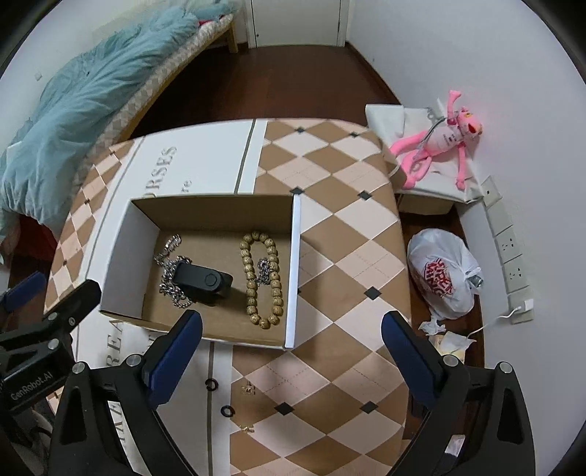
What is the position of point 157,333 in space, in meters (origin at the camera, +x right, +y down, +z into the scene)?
(-0.147, 0.092, 0.204)

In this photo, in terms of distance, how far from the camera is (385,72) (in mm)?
998

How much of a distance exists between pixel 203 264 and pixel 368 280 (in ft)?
0.578

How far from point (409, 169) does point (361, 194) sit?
16.73 inches

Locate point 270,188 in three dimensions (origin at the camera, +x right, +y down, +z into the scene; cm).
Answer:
(-2.5, -7.4, 26.9)

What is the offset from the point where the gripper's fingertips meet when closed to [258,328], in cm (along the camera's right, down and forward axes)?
(-3.3, 4.0, 7.8)

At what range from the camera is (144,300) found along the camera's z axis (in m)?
0.216

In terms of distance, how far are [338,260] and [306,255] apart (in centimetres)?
3.5

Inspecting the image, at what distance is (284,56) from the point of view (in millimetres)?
1368

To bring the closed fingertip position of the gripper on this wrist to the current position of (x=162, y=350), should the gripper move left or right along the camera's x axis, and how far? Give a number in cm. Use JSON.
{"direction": "left", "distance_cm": 5.0}

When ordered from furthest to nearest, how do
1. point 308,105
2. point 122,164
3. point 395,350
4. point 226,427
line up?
1. point 308,105
2. point 122,164
3. point 226,427
4. point 395,350

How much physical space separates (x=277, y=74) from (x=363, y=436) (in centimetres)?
174.5

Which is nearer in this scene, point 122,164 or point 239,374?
point 239,374

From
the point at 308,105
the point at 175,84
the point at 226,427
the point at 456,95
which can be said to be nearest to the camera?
the point at 226,427

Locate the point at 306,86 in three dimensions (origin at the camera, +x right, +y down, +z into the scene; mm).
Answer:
(96, -1004, 1126)

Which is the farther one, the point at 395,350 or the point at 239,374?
the point at 239,374

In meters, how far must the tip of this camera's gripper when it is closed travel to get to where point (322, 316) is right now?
0.092

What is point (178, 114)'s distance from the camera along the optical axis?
3.475 ft

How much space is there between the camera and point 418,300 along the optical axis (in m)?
0.627

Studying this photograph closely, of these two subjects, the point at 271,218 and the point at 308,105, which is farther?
the point at 308,105

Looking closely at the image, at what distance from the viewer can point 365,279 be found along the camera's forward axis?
0.224 meters

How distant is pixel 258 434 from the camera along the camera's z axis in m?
0.165

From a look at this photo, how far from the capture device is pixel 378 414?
0.554 ft

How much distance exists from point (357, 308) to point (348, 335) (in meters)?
0.029

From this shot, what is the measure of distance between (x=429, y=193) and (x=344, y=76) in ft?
3.976

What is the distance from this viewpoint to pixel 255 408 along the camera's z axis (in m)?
0.177

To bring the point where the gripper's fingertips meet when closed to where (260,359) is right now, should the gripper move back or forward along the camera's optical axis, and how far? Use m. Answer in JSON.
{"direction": "forward", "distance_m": 0.068}
